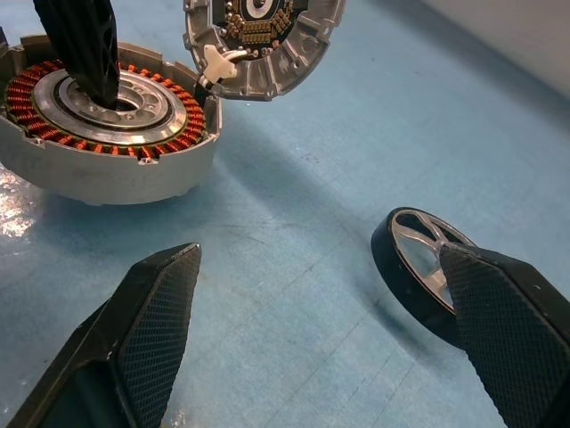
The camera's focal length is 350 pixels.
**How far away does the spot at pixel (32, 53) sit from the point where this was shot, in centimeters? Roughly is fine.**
15 cm

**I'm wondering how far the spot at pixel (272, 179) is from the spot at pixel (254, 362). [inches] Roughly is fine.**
4 in

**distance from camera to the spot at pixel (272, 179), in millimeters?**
211 mm

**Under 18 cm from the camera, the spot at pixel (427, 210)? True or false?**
false

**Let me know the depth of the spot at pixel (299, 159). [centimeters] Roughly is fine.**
24 cm

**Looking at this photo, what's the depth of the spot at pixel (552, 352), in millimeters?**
62 mm

